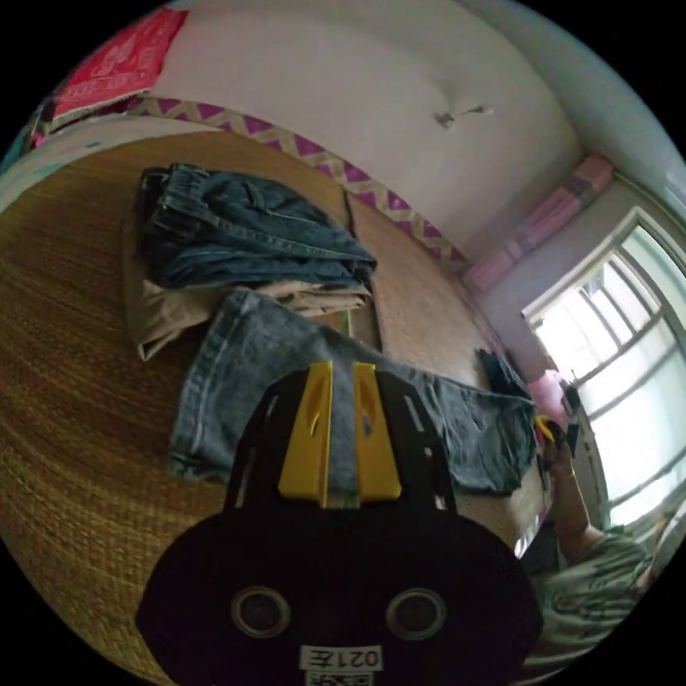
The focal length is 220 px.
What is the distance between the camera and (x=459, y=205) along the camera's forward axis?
1.738 m

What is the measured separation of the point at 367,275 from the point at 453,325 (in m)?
0.700

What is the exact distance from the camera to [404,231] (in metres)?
1.799

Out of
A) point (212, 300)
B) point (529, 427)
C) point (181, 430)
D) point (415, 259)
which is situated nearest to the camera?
point (181, 430)

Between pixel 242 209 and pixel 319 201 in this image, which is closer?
pixel 242 209

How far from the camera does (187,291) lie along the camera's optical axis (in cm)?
21.7

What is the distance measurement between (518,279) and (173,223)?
2.580m

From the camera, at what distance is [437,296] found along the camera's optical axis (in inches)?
43.55

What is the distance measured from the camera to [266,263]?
0.304 metres

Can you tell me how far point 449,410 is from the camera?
1.629 feet

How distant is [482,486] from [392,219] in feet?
6.791

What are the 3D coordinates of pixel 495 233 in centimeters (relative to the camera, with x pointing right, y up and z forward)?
(165.4, 123.8, 191.9)

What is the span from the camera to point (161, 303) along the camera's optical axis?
7.34 inches

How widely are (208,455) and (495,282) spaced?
2.633m

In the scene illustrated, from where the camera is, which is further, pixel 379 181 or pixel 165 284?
pixel 379 181

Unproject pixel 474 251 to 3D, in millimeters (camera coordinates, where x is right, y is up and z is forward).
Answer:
(1464, 1048, 2118)

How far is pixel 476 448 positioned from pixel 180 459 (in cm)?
63.0

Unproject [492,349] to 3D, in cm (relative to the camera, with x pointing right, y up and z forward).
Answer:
(103.9, -3.0, 132.7)

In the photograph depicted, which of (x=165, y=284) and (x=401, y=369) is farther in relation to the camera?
(x=401, y=369)

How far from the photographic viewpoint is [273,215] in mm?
316

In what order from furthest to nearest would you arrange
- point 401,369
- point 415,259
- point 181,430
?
point 415,259, point 401,369, point 181,430

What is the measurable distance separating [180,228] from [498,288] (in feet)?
8.370

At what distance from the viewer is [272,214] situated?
31.5cm
